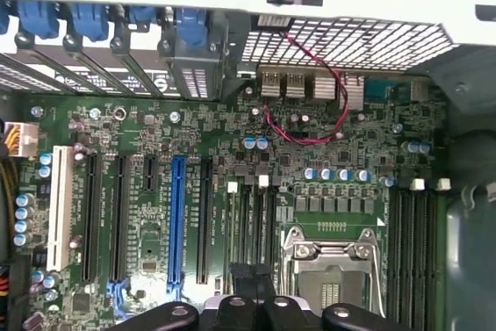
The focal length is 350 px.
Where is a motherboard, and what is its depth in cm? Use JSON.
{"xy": [152, 194], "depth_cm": 25.7}
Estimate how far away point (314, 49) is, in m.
0.20
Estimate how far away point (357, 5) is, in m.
0.11
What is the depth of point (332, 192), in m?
0.26
